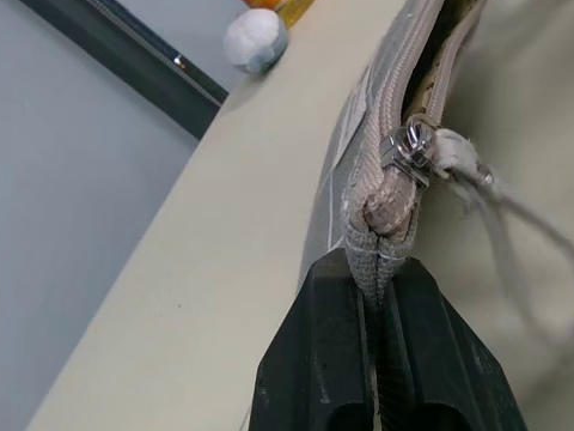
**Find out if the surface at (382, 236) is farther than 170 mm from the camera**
No.

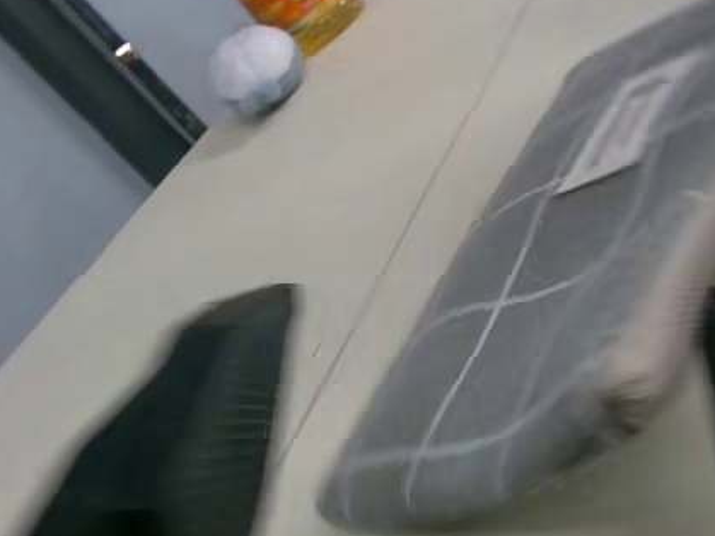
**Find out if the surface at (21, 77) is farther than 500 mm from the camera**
Yes.

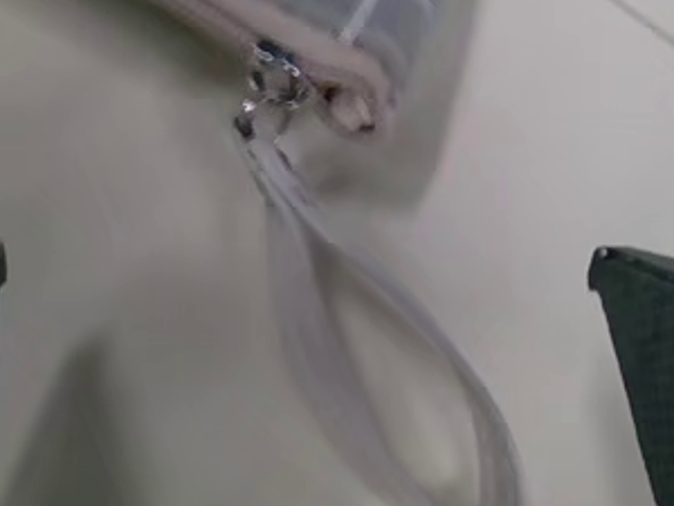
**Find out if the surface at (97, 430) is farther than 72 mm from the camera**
Yes.

